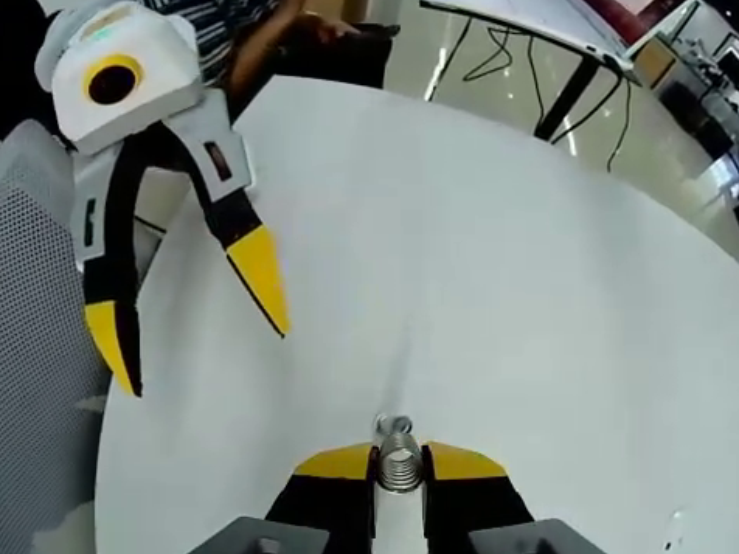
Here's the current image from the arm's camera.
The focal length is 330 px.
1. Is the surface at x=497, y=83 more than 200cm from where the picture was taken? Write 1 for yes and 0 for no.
0
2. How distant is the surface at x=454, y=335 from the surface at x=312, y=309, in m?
About 0.11m.
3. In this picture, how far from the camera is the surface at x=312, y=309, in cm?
It's about 24cm away.
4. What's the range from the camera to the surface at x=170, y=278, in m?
Somewhere near 0.24m.
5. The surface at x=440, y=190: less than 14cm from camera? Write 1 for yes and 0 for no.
0
